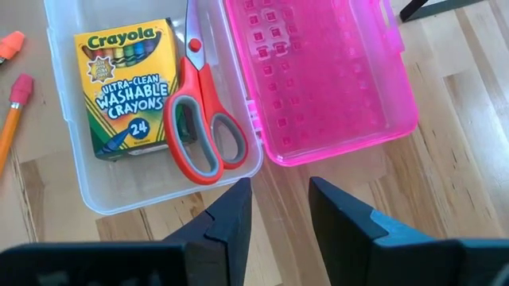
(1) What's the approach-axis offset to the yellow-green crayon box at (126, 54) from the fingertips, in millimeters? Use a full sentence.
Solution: To be level with the yellow-green crayon box at (126, 54), the gripper must still advance 115 mm.
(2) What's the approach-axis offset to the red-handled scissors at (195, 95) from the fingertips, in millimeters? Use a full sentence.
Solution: To be level with the red-handled scissors at (195, 95), the gripper must still advance 101 mm.
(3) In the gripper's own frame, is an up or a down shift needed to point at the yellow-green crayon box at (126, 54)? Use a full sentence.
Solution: In the gripper frame, pointing straight at the yellow-green crayon box at (126, 54) requires the gripper to move up.
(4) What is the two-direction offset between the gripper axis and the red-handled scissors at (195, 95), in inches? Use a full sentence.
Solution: To line the gripper up with the red-handled scissors at (195, 95) in its own frame, it should move 2.4 in left and 0.8 in up.
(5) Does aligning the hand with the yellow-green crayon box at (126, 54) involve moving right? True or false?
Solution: False.
